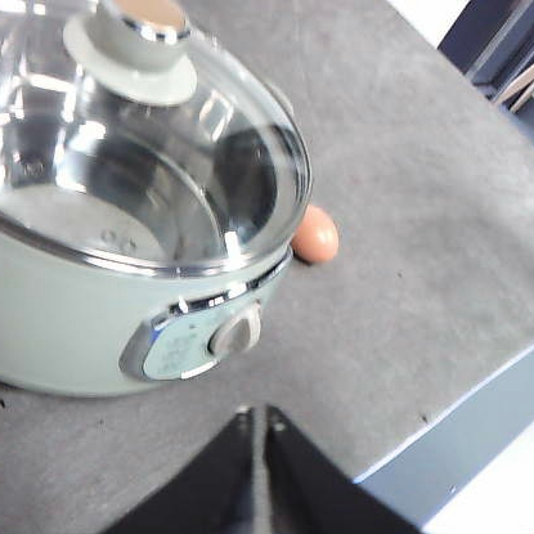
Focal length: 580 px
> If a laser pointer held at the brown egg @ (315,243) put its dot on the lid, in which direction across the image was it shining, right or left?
left
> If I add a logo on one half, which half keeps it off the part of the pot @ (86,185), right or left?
right
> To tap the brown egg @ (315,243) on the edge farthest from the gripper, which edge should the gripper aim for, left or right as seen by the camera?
right
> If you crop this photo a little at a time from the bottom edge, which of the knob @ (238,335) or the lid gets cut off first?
the knob
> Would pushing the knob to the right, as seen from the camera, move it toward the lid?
no
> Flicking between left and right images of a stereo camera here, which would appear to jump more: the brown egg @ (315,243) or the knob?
the knob
